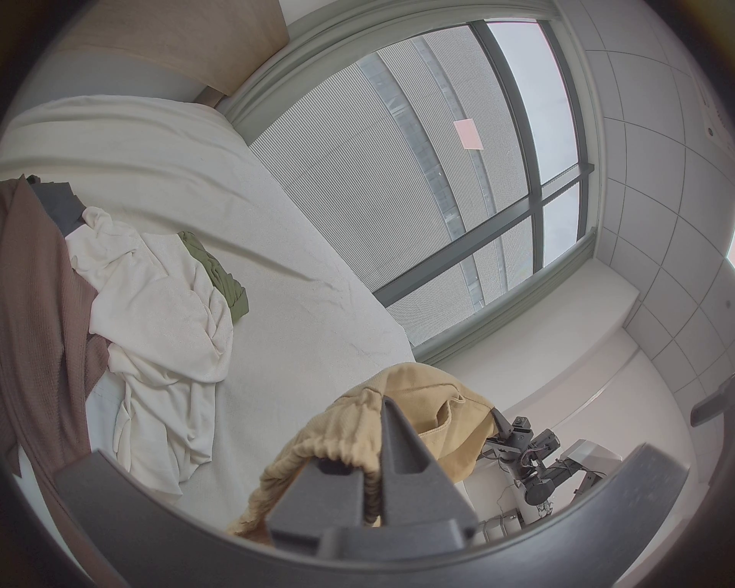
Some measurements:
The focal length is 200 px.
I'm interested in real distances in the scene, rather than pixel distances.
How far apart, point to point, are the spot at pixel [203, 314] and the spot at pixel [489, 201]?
Approx. 176.6 centimeters.
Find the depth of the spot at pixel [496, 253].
Approx. 150.0 centimeters.
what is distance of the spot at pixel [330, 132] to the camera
Approx. 87.4 centimeters.
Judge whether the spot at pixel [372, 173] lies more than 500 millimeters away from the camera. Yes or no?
Yes.
